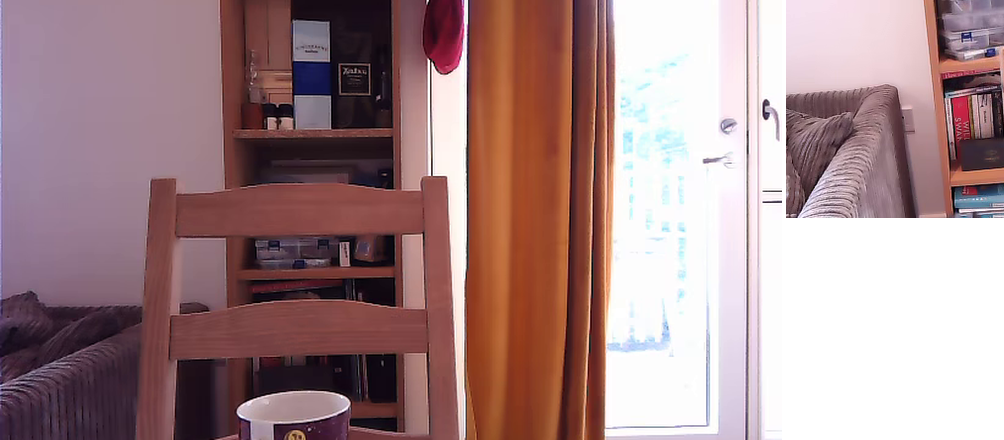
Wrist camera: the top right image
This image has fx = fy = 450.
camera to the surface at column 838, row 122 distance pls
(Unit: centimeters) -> 116 centimeters
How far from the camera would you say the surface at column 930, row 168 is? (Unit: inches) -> 60 inches
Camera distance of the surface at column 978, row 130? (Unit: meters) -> 1.22 meters
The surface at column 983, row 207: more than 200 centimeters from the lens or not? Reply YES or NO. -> NO
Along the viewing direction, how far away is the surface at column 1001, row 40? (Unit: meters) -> 1.12 meters
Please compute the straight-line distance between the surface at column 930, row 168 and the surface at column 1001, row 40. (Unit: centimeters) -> 57 centimeters
